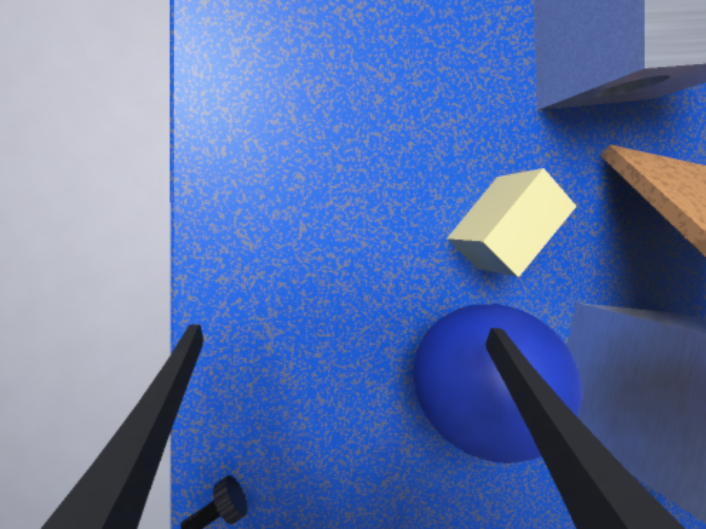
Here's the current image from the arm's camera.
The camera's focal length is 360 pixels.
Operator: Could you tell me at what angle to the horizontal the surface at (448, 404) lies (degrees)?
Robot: about 64°
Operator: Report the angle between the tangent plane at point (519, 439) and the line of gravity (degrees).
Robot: about 67°
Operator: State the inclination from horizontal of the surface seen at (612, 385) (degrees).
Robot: about 90°
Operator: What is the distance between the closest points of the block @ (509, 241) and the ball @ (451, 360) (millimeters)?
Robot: about 14 mm
